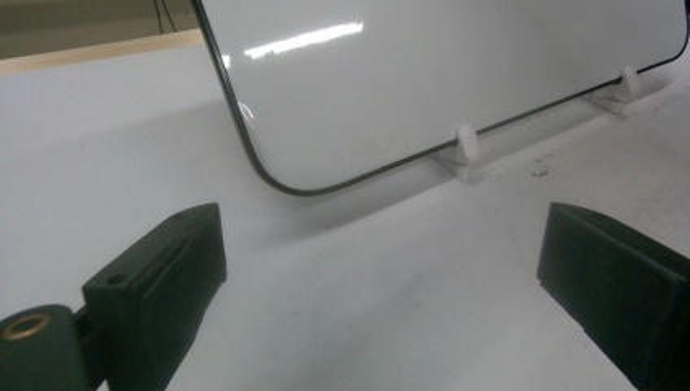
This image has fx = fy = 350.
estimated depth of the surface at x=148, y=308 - 2.5 inches.
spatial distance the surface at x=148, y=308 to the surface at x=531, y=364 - 6.1 inches.
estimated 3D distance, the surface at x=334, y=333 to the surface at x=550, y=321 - 4.0 inches.
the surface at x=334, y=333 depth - 6.3 inches.
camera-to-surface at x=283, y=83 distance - 6.8 inches.
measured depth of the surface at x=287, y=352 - 6.0 inches.
